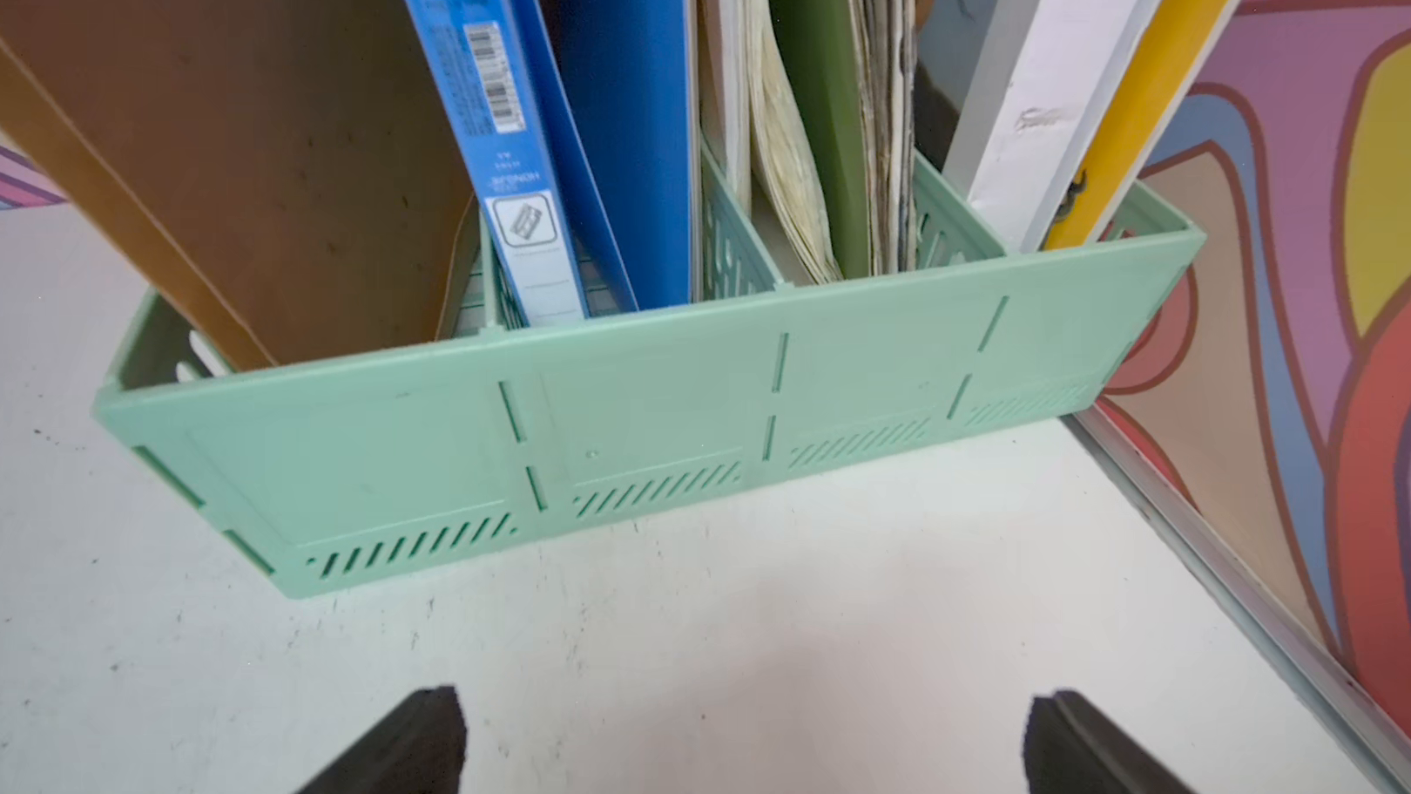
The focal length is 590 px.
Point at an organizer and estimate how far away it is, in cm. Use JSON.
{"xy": [637, 431], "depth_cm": 18.7}
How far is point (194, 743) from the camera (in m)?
0.16
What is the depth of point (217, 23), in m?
0.14
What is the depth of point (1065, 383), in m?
0.25
